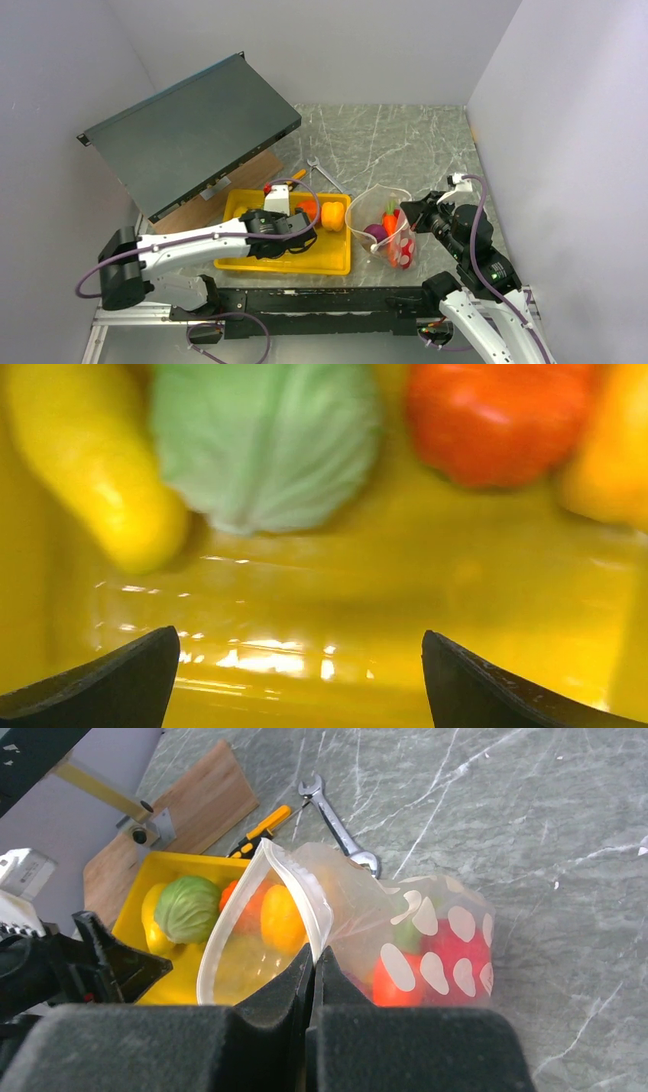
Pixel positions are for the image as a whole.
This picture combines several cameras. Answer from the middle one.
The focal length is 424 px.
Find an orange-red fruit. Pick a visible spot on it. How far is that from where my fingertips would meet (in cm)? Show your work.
Where the fingertips would meet: pixel (299, 640), depth: about 14.9 cm
Orange-red fruit: pixel (499, 412), depth: about 16.5 cm
Ahead = object depth - fingertip depth = 16.5 - 14.9 = 1.6 cm
Right of the fingertips: about 7.9 cm
Down from the fingertips: about -8.8 cm
Straight-line distance = sqrt(ahead^2 + right^2 + down^2) = sqrt(1.6^2 + 7.9^2 + (-8.8)^2) = 11.9 cm
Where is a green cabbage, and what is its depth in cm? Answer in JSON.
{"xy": [265, 436], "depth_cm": 15.4}
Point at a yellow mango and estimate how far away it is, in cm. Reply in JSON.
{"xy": [94, 460], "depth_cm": 18.7}
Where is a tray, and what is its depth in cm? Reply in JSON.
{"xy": [343, 597], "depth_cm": 24.6}
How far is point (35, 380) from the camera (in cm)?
18.3
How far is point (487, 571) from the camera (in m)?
0.24
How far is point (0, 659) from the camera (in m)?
0.22
